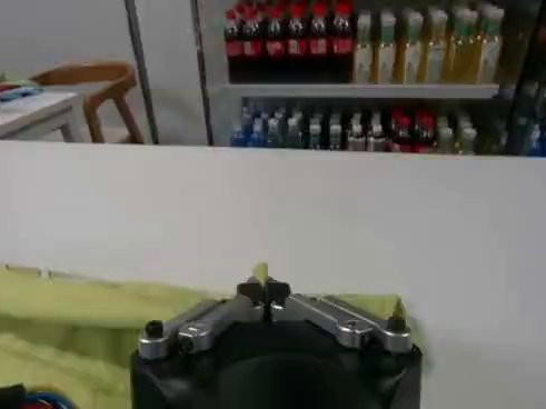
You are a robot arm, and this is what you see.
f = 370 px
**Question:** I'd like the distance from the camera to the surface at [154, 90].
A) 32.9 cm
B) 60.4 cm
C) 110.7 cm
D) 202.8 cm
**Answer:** D)

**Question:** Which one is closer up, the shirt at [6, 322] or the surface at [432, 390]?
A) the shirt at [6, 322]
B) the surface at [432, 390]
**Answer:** B)

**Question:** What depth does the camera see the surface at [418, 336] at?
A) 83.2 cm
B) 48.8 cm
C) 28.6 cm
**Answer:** C)

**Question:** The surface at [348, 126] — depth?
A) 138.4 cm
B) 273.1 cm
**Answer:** A)

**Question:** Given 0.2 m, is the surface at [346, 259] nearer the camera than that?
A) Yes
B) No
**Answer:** B)

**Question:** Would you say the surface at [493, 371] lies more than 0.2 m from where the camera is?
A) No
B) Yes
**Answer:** B)

